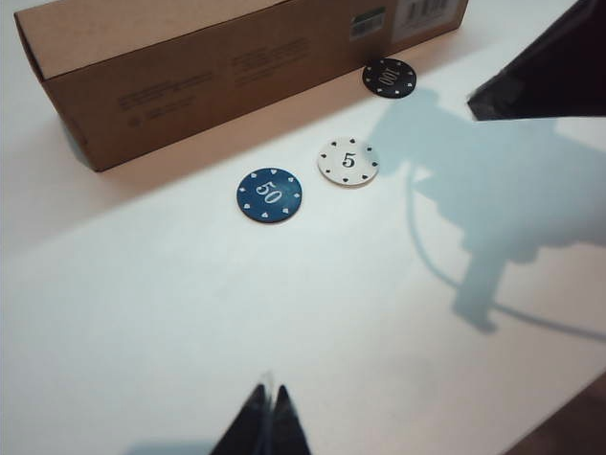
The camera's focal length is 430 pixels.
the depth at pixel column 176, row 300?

Around 22.2 cm.

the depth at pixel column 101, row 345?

Around 21.0 cm.

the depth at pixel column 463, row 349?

Around 21.1 cm.

